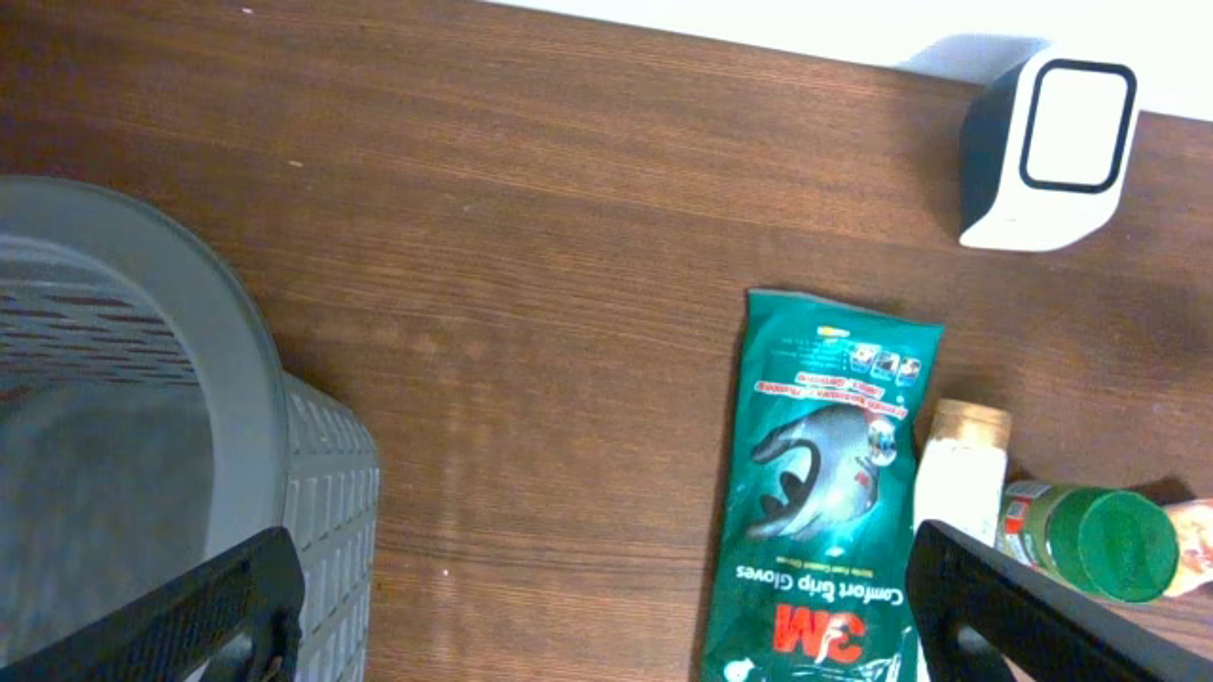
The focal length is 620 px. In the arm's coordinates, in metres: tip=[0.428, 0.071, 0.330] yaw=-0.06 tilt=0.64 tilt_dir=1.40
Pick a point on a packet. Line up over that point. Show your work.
Packet: at (810, 622)
Going straight down, the gripper lands at: (565, 478)
Error right in the picture ≈ 0.163 m
Error up in the picture ≈ -0.091 m
Picture right, in the arm's axes = (cos(yaw), sin(yaw)) = (cos(-0.06), sin(-0.06)) = (0.998, -0.060)
Picture up, in the arm's axes = (-sin(yaw), cos(yaw)) = (0.060, 0.998)
Move = error right · picture right + error up · picture up = 0.163 · (0.998, -0.060) + (-0.091) · (0.060, 0.998) = (0.157, -0.101) m
New position = tip + move = (0.428, 0.071) + (0.157, -0.101) = (0.585, -0.030) m
Length of the move = √(0.157² + (-0.101)²) = 0.187 m
Already lined up (within 0.02 m)? 0.187 ≥ 0.02, so no
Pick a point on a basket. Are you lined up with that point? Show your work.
Basket: at (175, 448)
Going straight down, the gripper lands at: (565, 478)
Error right in the picture ≈ -0.254 m
Error up in the picture ≈ 0.017 m
Picture right, in the arm's axes = (cos(yaw), sin(yaw)) = (cos(-0.06), sin(-0.06)) = (0.998, -0.060)
Picture up, in the arm's axes = (-sin(yaw), cos(yaw)) = (0.060, 0.998)
Move = error right · picture right + error up · picture up = -0.254 · (0.998, -0.060) + 0.017 · (0.060, 0.998) = (-0.252, 0.032) m
New position = tip + move = (0.428, 0.071) + (-0.252, 0.032) = (0.176, 0.103) m
Length of the move = √((-0.252)² + 0.032²) = 0.254 m
Lined up (within 0.02 m)? 0.254 ≥ 0.02, so no
